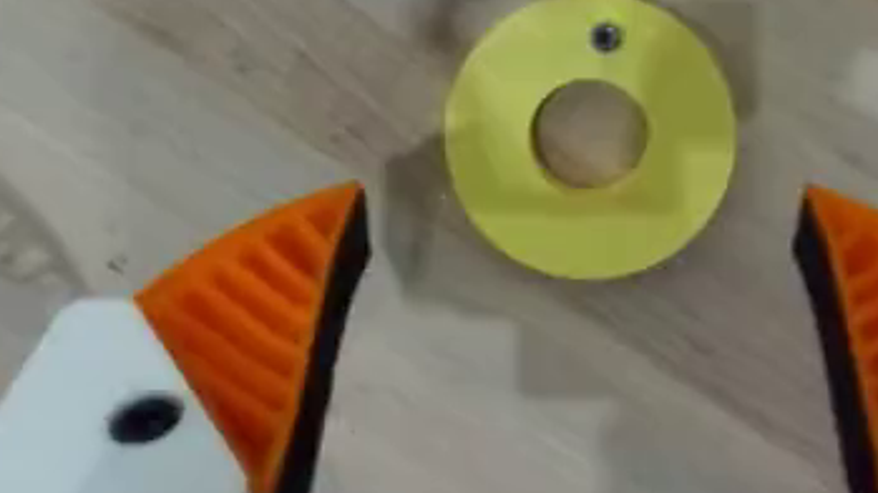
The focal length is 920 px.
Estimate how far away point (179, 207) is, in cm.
31.0
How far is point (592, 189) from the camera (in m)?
0.291
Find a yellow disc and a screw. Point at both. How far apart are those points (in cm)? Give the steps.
Yellow disc: pixel (589, 134), depth ≈ 29.6 cm
Screw: pixel (610, 36), depth ≈ 27.6 cm
Difference across the image ≈ 2.9 cm
Depth difference = 29.6 - 27.6 = 2.0 cm
Total distance = √(difference across the image² + depth difference²) = √(2.9² + 2.0²) = 3.5 cm
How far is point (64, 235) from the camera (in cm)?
31.4
